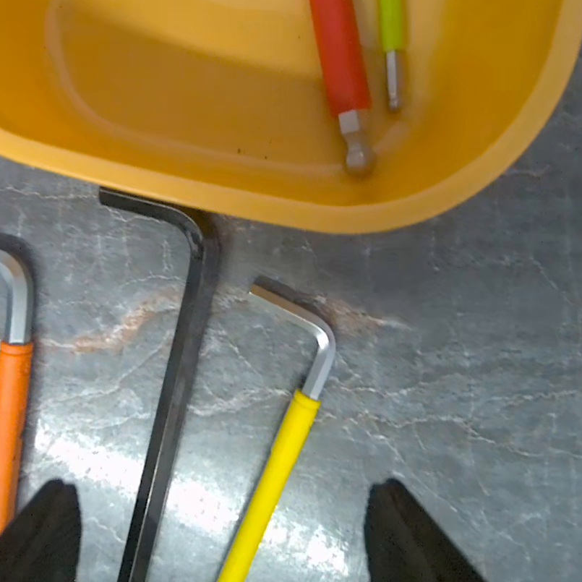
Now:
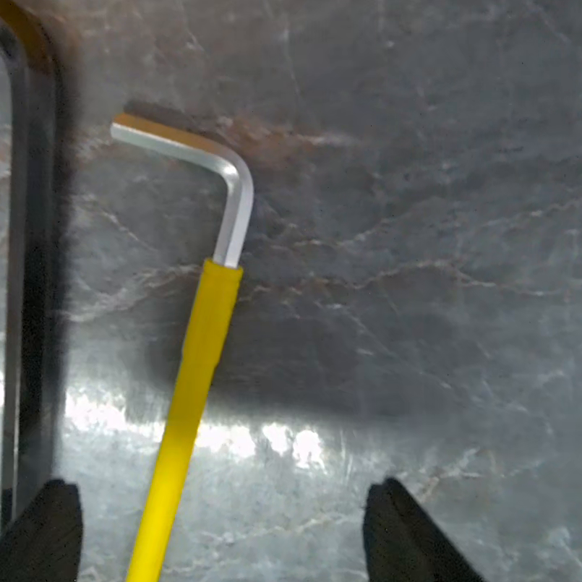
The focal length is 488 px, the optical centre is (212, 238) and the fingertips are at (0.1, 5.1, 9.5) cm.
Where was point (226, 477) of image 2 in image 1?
[287, 548]
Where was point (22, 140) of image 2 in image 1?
[191, 294]
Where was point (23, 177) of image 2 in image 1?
[188, 317]
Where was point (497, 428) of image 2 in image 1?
[489, 548]
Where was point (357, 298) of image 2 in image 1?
[396, 434]
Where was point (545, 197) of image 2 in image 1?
[534, 387]
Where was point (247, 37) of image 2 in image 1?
[342, 248]
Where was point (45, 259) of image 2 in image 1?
[188, 370]
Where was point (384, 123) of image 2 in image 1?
[427, 318]
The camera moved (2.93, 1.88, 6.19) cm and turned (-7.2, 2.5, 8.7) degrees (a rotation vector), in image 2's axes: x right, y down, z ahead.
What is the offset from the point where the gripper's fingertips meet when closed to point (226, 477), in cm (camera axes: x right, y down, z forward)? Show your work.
In image 1: (287, 548)
Lens distortion: small
Corrected for the turn = (287, 548) rotated by (7.2, -2.5, -8.7) degrees = (299, 454)
Disparity in x = 299 - 226 = 73 px
Pixels from centre = 299 - 212 = 87 px
Depth = (focal length * move right - pixels from centre * move ahead) / disparity = (488 * 2.93 - 87 * 6.19) / 73 = (1429.84 - 538.53) / 73 = 891.31 / 73 = 12.2 cm
Right of the camera ~ 0.4 cm
Down from the camera ~ 5.6 cm
From the fingertips = (right, down, depth) - fingertips = (0.4, 5.6, 12.2) - (0.1, 5.1, 9.5) = (0.3, 0.5, 2.7) cm
Would closing now pinch that exact spot? no
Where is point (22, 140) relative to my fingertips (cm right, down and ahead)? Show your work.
In image 1: (191, 294)
Lens distortion: small
Corrected for the turn = (191, 294) rotated by (7.2, -2.5, -8.7) degrees = (174, 237)
Disparity in x = 174 - 22 = 152 px
Pixels from centre = 174 - 212 = -38 px
Depth = (focal length * move right - pixels from centre * move ahead) / disparity = (488 * 2.93 - (-38) * 6.19) / 152 = (1429.84 - (-235.22)) / 152 = 1665.06 / 152 = 11.0 cm
Right of the camera ~ -4.3 cm
Down from the camera ~ -2.0 cm
From the fingertips = (right, down, depth) - fingertips = (-4.3, -2.0, 11.0) - (0.1, 5.1, 9.5) = (-4.4, -7.1, 1.5) cm
Would closing now pinch that exact spot? no
